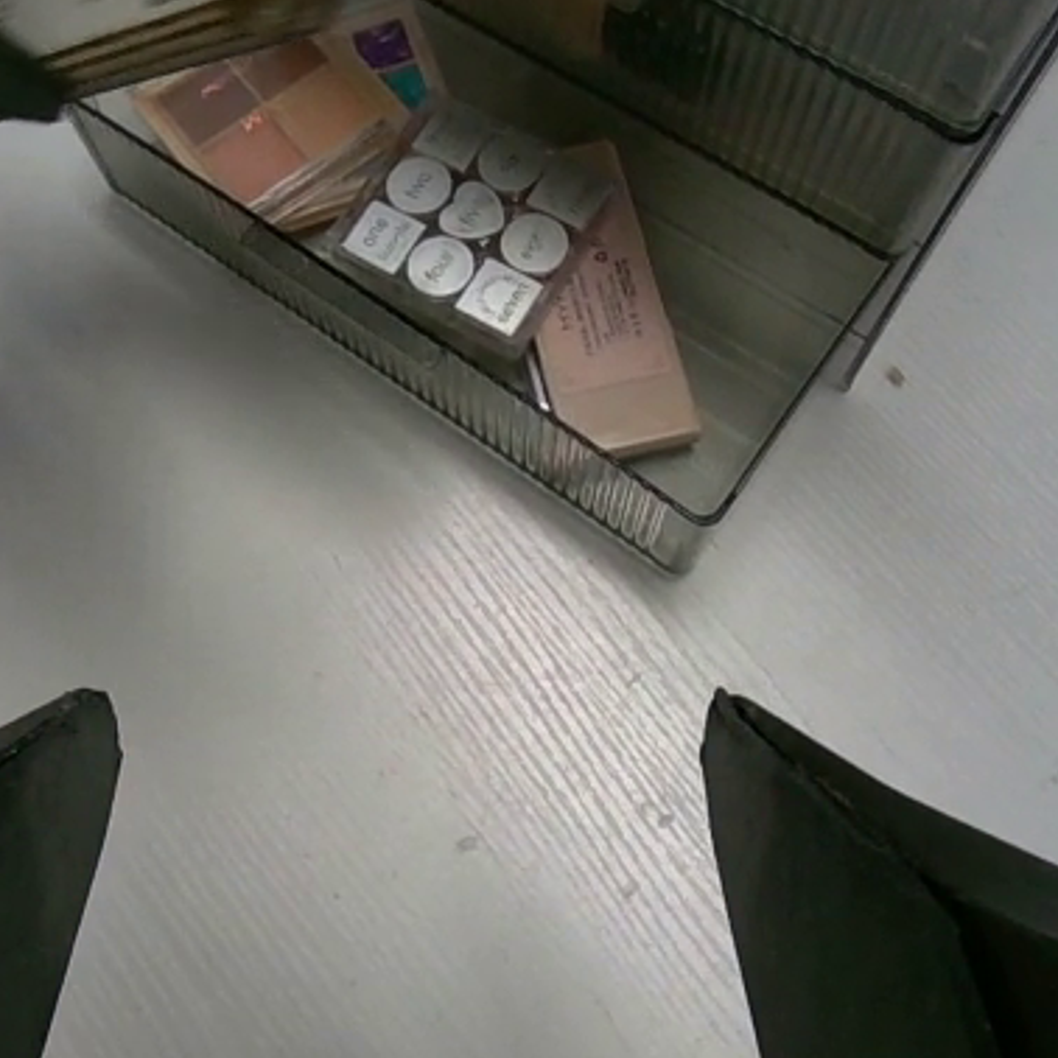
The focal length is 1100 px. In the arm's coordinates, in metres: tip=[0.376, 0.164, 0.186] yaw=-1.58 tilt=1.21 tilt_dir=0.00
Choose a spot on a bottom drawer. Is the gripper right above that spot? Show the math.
Bottom drawer: pixel (762, 286)
Spot straight below the gripper: (452, 850)
Error right in the picture ≈ 0.100 m
Error up in the picture ≈ 0.177 m
Picture right, in the arm's axes = (cos(yaw), sin(yaw)) = (cos(-1.58), sin(-1.58)) = (-0.009, -1.000)
Picture up, in the arm's axes = (-sin(yaw), cos(yaw)) = (1.000, -0.009)
Move = error right * picture right + error up * picture up = 0.100 * (-0.009, -1.000) + 0.177 * (1.000, -0.009) = (0.176, -0.102) m
New position = tip + move = (0.376, 0.164) + (0.176, -0.102) = (0.552, 0.062) m
Length of the move = sqrt(0.176^2 + (-0.102)^2) = 0.203 m
Lined up (within 0.02 m)? 0.203 >= 0.02, so no
